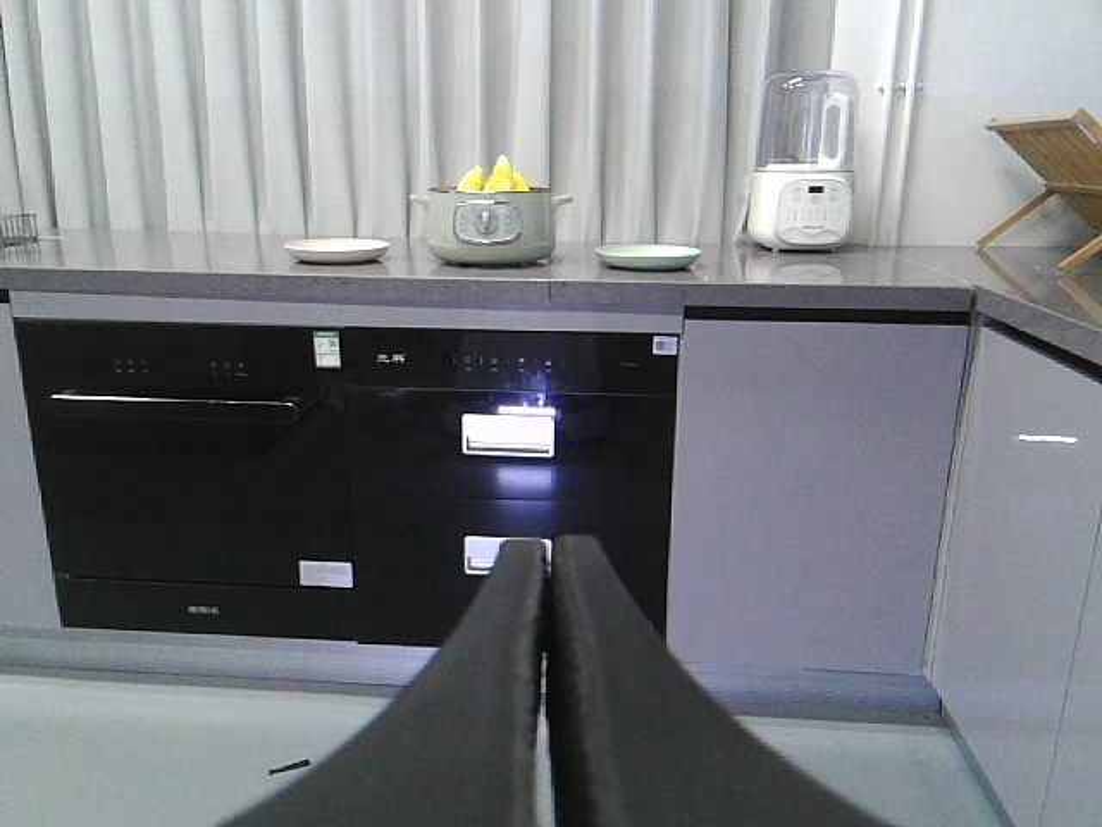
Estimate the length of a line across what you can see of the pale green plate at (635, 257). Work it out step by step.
True size ≈ 18.1 cm
Endpoints: (598, 257), (699, 257)
Apparent size = 699 - 598 = 101 px
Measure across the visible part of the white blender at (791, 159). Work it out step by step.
True size ≈ 21.0 cm
Endpoints: (756, 158), (853, 163)
Apparent size = sqrt((853 - 756)^2 + (163 - 158)^2) = 97 px
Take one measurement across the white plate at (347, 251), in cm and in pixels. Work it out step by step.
True size ≈ 17.6 cm
Endpoints: (288, 251), (386, 251)
Apparent size = 386 - 288 = 98 px
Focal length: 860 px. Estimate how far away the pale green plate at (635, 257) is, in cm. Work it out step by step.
Depth = focal length * true size / apparent size = 860 * 18.1 / 101 = 154.1 cm
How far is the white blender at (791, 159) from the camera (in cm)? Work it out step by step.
Depth = focal length * true size / apparent size = 860 * 21.0 / 97 = 186.2 cm
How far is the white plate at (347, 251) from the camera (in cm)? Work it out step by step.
Depth = focal length * true size / apparent size = 860 * 17.6 / 98 = 154.4 cm
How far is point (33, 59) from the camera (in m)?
2.04
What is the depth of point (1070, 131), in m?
1.58
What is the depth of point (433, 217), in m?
1.57
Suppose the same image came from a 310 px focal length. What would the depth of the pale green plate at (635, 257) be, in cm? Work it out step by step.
Depth = focal length * true size / apparent size = 310 * 18.1 / 101 = 55.6 cm
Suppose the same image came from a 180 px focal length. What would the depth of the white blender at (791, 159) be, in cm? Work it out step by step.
Depth = focal length * true size / apparent size = 180 * 21.0 / 97 = 39.0 cm
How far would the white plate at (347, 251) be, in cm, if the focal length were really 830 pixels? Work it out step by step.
Depth = focal length * true size / apparent size = 830 * 17.6 / 98 = 149.1 cm
